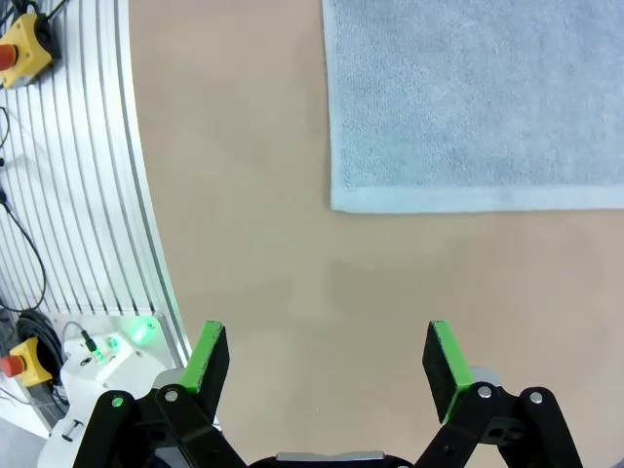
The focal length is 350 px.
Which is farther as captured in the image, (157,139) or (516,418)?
(157,139)

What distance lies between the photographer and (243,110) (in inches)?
8.45

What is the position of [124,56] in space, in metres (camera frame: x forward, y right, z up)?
(0.333, -0.224, 0.221)

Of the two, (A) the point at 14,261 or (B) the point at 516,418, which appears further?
(A) the point at 14,261

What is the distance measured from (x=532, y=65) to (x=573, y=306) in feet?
0.642

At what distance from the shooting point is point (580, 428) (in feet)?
0.959

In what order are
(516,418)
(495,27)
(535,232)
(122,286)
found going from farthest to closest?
(122,286) → (535,232) → (495,27) → (516,418)

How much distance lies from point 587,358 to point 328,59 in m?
0.346

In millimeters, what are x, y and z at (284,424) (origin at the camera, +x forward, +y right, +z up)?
(310, -29, -175)

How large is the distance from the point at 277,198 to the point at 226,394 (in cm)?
19.3

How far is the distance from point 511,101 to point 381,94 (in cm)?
8.8

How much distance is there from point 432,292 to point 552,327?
12.2cm

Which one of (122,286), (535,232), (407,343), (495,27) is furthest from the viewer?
(122,286)

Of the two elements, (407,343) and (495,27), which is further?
(407,343)

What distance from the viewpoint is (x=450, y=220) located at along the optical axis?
0.227 m

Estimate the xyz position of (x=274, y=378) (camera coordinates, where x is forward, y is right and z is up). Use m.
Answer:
(0.289, -0.034, -0.116)

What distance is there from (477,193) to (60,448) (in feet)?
1.608

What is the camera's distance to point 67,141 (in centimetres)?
37.6

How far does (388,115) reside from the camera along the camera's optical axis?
0.679ft

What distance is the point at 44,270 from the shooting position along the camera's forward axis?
0.454 m

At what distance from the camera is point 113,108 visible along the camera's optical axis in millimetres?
356

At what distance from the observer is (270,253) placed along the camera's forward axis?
24.8 cm

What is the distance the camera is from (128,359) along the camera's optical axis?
1.418ft
